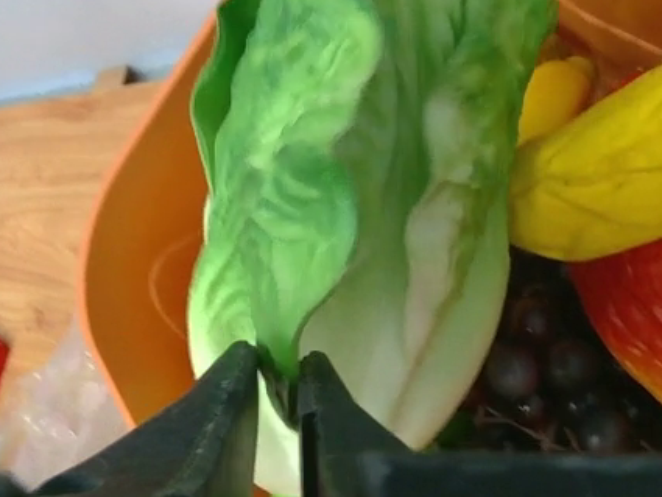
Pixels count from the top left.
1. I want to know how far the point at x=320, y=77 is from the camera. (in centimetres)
15.7 centimetres
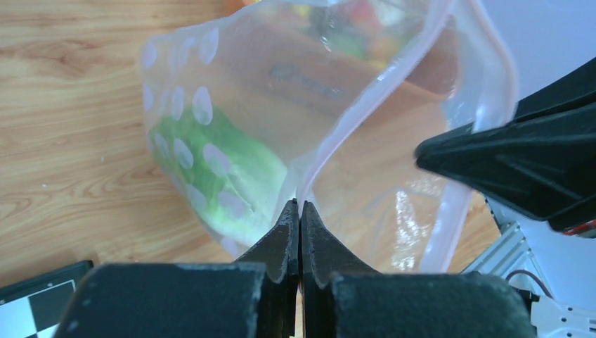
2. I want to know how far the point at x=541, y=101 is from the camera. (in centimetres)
14.5 centimetres
